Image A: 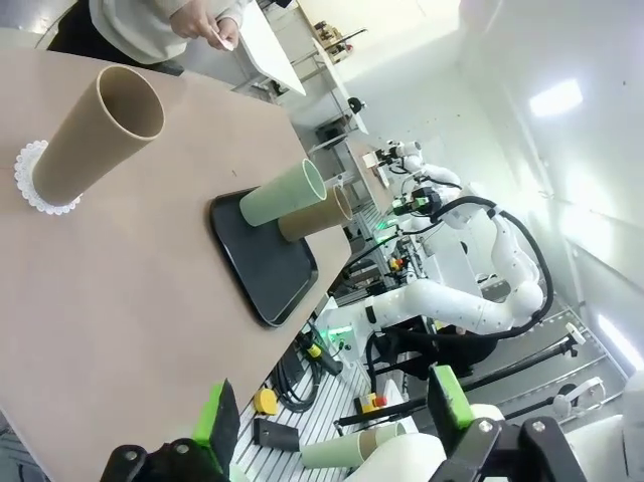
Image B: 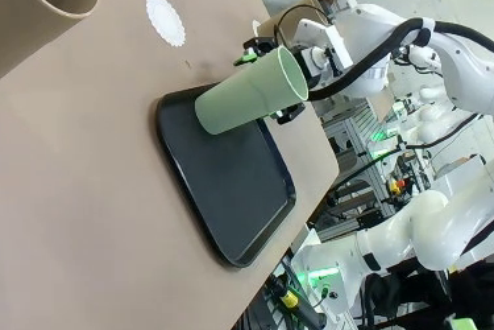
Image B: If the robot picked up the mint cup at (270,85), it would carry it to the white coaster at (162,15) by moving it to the left in the frame.
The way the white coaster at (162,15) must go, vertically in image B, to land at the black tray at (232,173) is down.
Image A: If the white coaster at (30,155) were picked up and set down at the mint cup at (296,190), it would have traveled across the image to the right.
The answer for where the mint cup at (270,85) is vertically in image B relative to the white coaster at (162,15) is down.
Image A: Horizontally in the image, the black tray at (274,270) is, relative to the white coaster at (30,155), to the right.
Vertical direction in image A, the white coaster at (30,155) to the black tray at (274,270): down.
